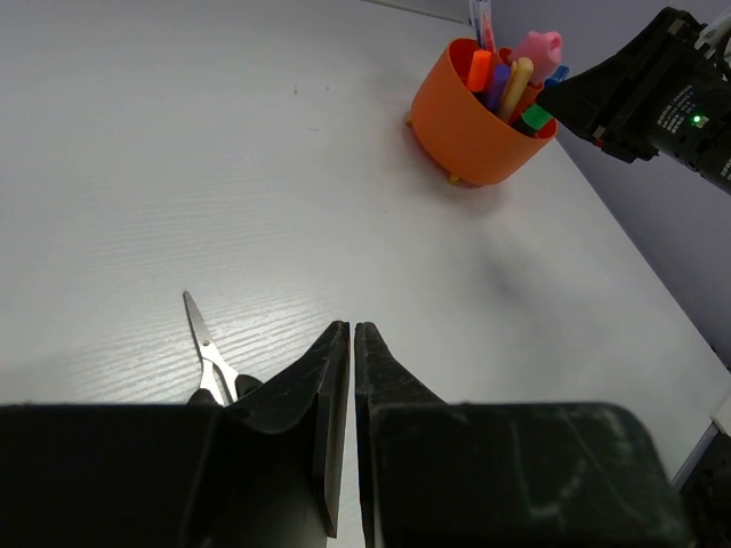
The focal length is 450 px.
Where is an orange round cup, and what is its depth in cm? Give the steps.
Pixel: (481, 151)
Edges: (427, 75), (519, 167)
Apparent span = sqrt((519 - 427)^2 + (167 - 75)^2) = 130 px
True span: about 13.8 cm
Depth = focal length * true span / apparent span = 450 * 13.8 / 130 = 47.8 cm
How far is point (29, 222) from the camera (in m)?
0.26
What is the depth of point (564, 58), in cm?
74.7
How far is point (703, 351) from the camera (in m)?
0.60
